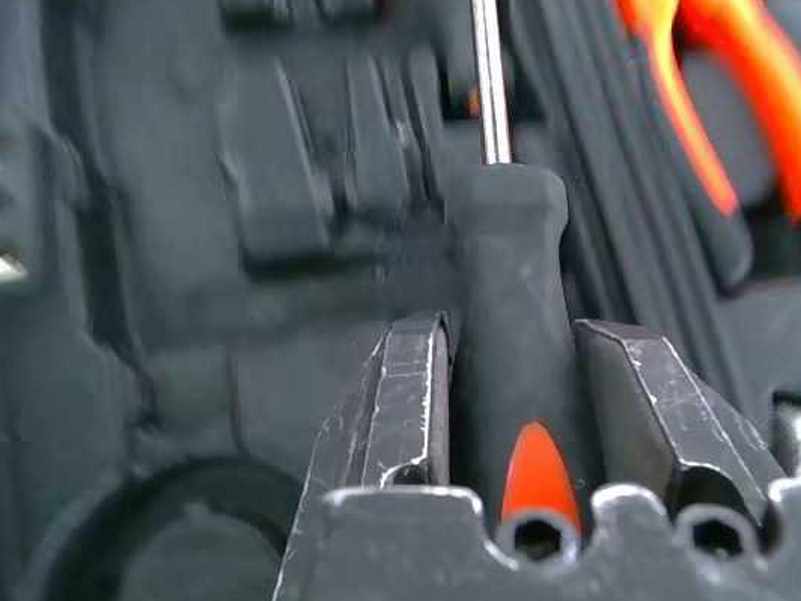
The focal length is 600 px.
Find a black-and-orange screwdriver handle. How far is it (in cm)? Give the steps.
Position in the image: (514, 372)
Opposite edges: (458, 346), (572, 343)
Size in pixels = √((572 − 458)² + (346 − 343)²) = 114 px
Real size ≈ 1.8 cm
Depth = focal length × real size / size in pixels = 600 × 1.8 / 114 = 9.5 cm
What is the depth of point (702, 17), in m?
0.170
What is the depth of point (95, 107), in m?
0.153
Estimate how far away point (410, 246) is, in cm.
13.8
